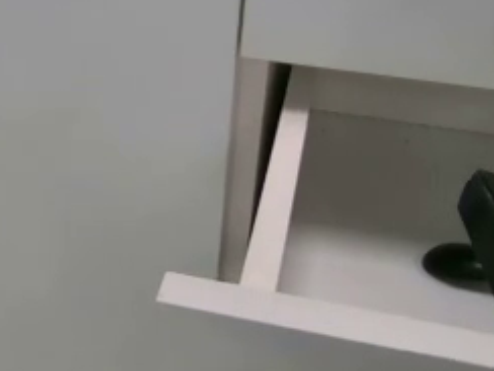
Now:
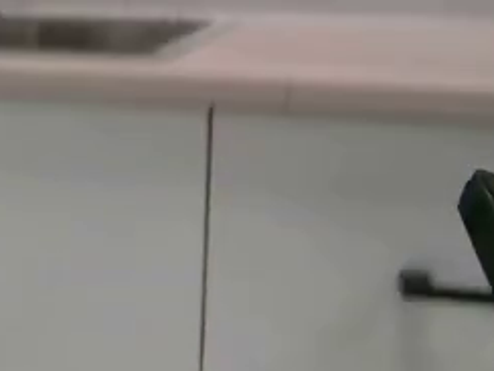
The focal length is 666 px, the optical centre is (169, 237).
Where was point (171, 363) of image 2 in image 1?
[201, 29]
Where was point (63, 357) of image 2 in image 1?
[68, 27]
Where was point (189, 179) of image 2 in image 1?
out of view
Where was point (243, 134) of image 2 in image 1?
out of view
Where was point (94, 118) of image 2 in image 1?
out of view
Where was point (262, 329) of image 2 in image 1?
out of view
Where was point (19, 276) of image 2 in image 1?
out of view
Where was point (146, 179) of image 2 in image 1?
out of view
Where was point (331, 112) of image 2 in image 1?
out of view
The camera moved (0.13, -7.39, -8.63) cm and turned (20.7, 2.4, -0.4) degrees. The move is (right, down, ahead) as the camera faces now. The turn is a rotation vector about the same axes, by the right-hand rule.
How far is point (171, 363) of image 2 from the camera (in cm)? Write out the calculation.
Match in image 1: (201, 29)
Lens distortion: small
With the camera's turn undone = (201, 29) rotated by (-20.7, -2.4, 0.4) degrees = (173, 276)
Disparity in y = 276 - 363 = -87 px
Pixels from centre = 276 - 237 = 39 px
Depth = (focal length × move down - pixels from centre × move ahead) / disparity = (666 × (-7.39) - 39 × (-8.63)) / (-87) = (-4921.74 - (-336.57)) / (-87) = -4585.17 / (-87) = 52.7 cm
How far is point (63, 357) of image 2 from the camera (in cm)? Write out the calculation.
Match in image 1: (68, 27)
Lens distortion: small
With the camera's turn undone = (68, 27) rotated by (-20.7, -2.4, 0.4) degrees = (45, 273)
Disparity in y = 273 - 357 = -84 px
Pixels from centre = 273 - 237 = 36 px
Depth = (focal length × move down - pixels from centre × move ahead) / disparity = (666 × (-7.39) - 36 × (-8.63)) / (-84) = (-4921.74 - (-310.68)) / (-84) = -4611.06 / (-84) = 54.9 cm
